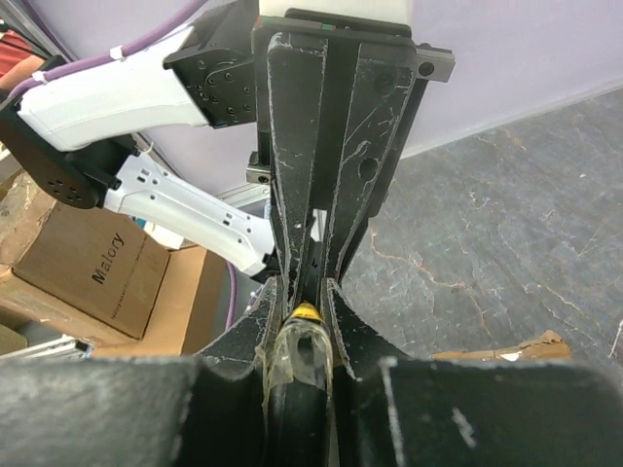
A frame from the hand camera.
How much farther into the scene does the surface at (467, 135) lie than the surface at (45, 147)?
In this image, the surface at (467, 135) is behind the surface at (45, 147) by roughly 32.7 cm.
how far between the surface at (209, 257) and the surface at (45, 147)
A string stretched from the surface at (209, 257) to the surface at (45, 147) would measure 35.0 cm.
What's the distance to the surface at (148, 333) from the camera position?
The surface at (148, 333) lies at roughly 60.1 cm from the camera.
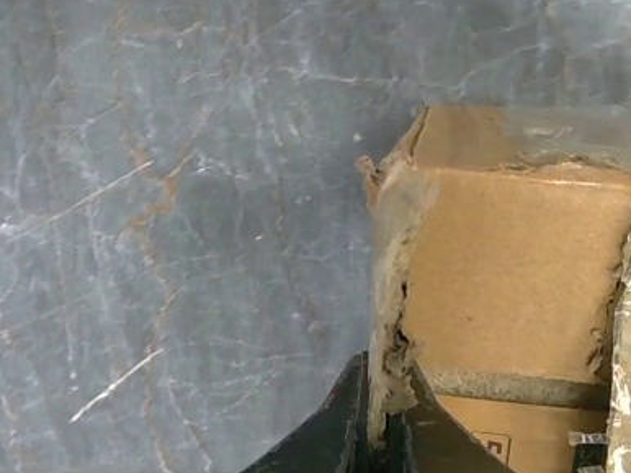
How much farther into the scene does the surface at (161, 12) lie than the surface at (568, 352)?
In this image, the surface at (161, 12) is behind the surface at (568, 352) by roughly 14.4 cm.
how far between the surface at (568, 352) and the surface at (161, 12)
A string stretched from the surface at (568, 352) to the surface at (161, 12) would measure 22.0 cm.
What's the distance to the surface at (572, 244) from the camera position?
The surface at (572, 244) lies at roughly 12.9 cm from the camera.
